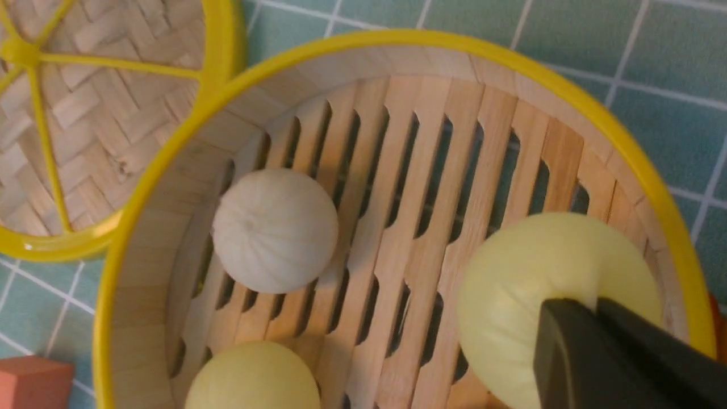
From the viewpoint of this photo, pixel (430, 338) is 22.4 centimetres away.
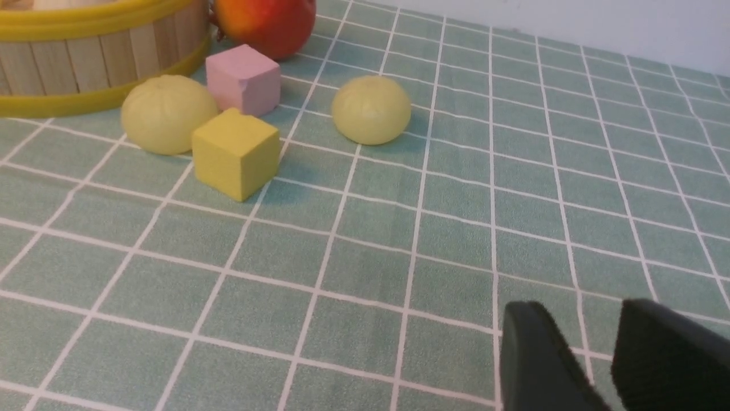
From the viewpoint of this photo, the pink cube @ (244, 78) is 34.2 centimetres away.
